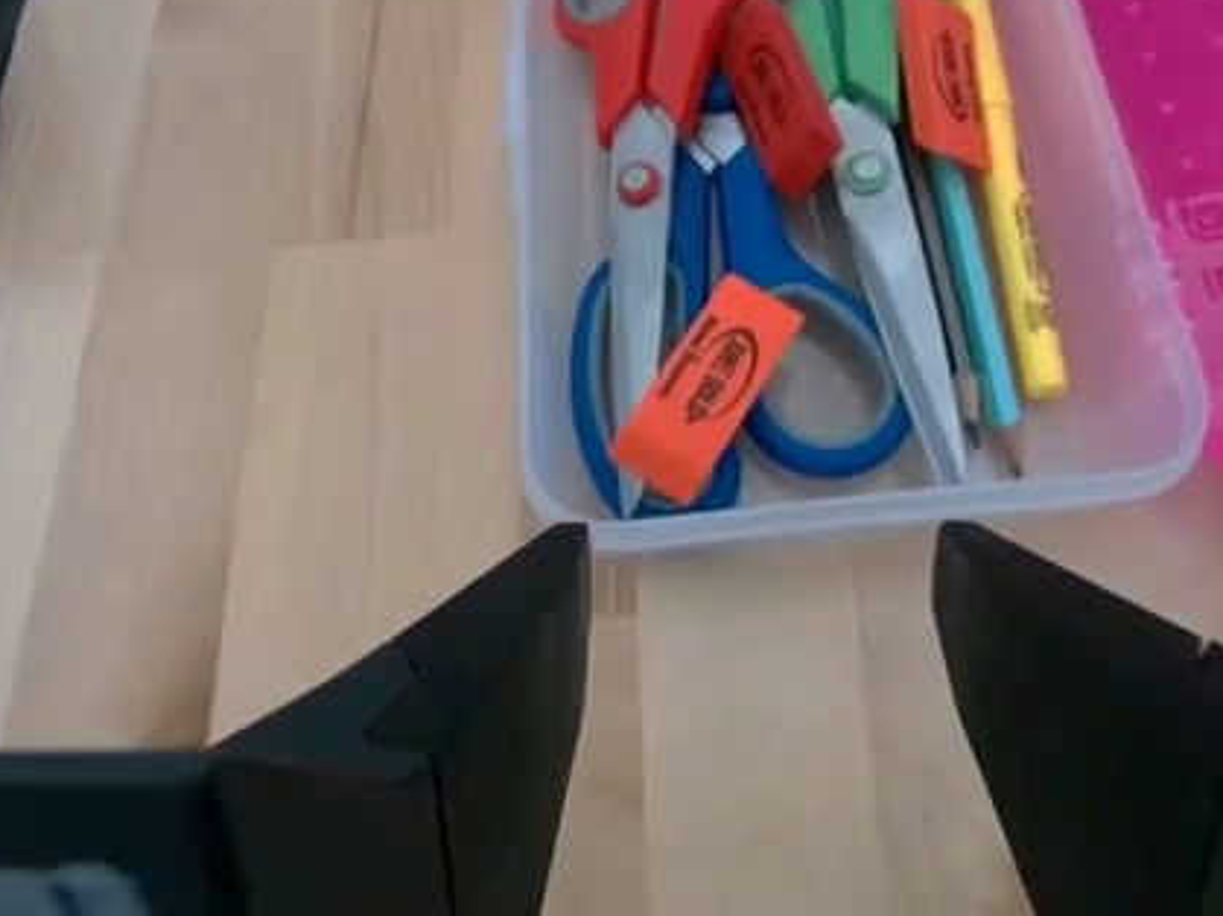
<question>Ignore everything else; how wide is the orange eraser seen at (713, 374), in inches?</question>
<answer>0.8 in.</answer>
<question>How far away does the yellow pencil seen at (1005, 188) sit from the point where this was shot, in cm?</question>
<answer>22.5 cm.</answer>
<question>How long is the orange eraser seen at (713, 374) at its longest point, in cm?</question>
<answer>4.9 cm.</answer>
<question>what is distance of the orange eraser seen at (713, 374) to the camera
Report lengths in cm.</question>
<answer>19.9 cm.</answer>
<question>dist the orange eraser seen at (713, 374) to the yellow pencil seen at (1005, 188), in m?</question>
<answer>0.088 m.</answer>
